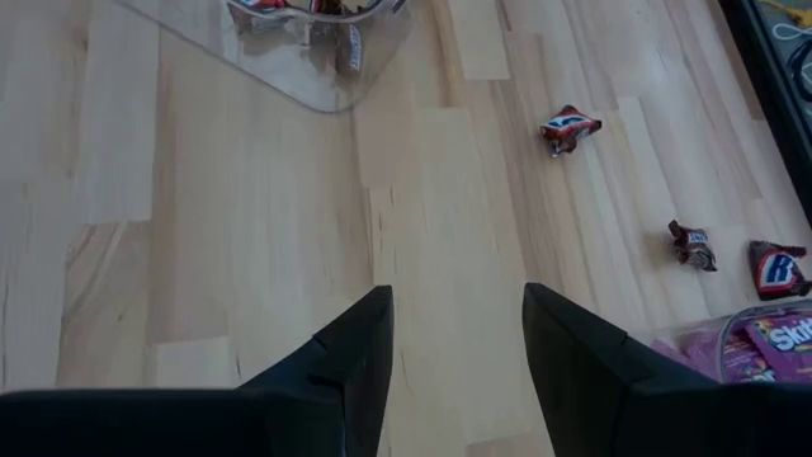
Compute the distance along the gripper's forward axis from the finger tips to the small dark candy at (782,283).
Approximately 18.5 centimetres.
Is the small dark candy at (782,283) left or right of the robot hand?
Right!
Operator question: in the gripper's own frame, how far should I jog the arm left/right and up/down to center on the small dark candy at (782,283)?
Right 27.5 centimetres / down 9.2 centimetres.
